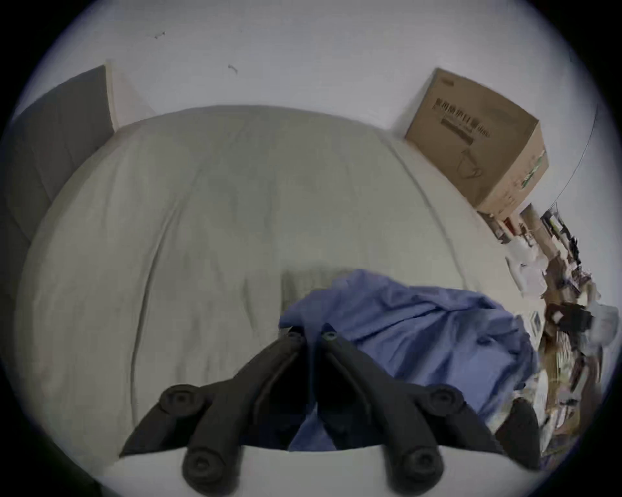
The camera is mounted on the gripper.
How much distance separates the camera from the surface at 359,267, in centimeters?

22.4 centimeters

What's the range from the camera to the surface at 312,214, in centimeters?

25.9 centimeters

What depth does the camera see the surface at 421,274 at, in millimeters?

244 millimeters

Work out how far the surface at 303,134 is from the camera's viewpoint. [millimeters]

446 millimeters

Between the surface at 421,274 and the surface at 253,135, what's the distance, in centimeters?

46.6 centimeters

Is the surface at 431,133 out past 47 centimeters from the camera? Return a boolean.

true

